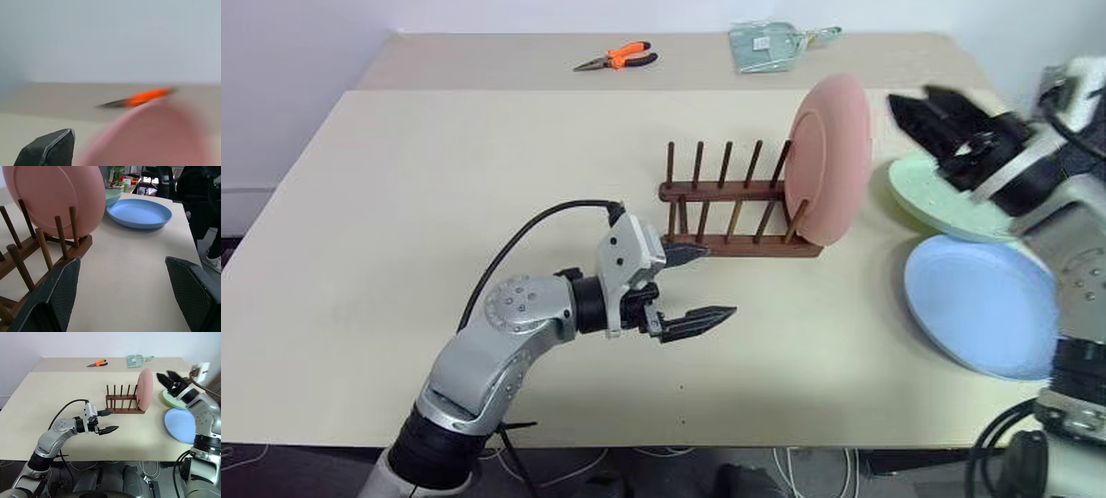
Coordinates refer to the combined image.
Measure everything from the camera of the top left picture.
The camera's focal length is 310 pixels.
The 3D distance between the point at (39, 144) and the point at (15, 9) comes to 863 mm.
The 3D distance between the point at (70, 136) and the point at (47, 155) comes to 22 mm.
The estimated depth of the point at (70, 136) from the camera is 95 mm.
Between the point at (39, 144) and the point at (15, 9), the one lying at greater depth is the point at (15, 9).
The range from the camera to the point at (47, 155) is 74 mm.
